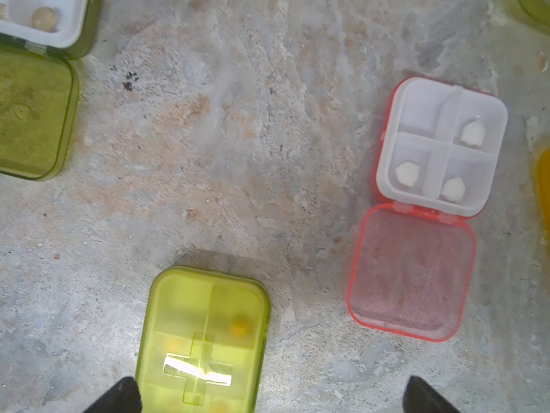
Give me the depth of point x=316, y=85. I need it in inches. In this image, the depth of point x=316, y=85 is roughly 7.2in.
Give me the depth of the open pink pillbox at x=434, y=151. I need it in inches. In this image, the depth of the open pink pillbox at x=434, y=151 is roughly 6.8in.
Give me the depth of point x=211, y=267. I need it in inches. In this image, the depth of point x=211, y=267 is roughly 6.8in.
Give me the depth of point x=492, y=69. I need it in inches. In this image, the depth of point x=492, y=69 is roughly 7.5in.
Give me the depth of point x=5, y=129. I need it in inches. In this image, the depth of point x=5, y=129 is roughly 6.7in.
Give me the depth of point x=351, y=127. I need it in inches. In this image, the depth of point x=351, y=127 is roughly 7.2in.
